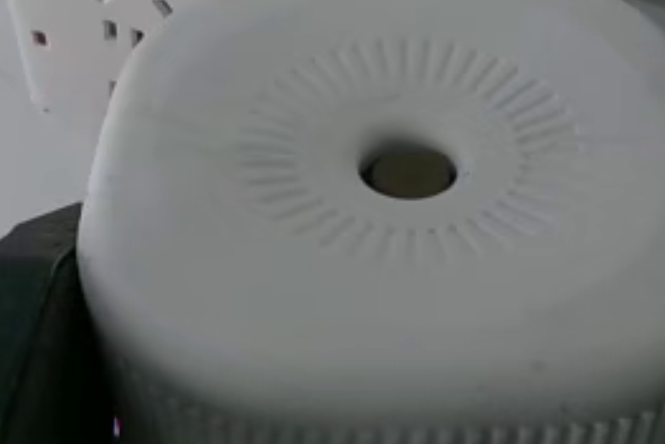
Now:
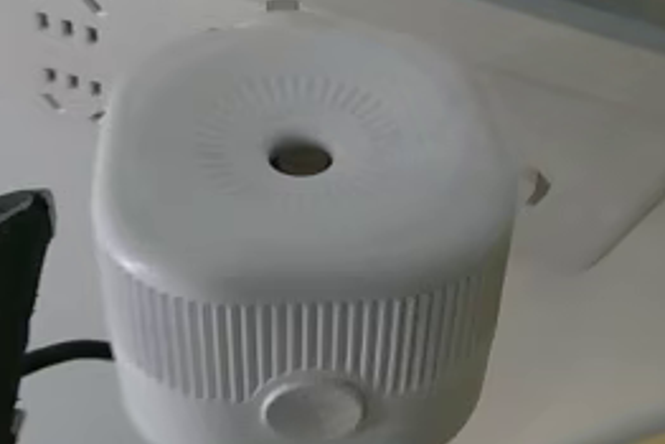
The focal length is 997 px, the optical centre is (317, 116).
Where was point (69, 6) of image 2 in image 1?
[142, 14]
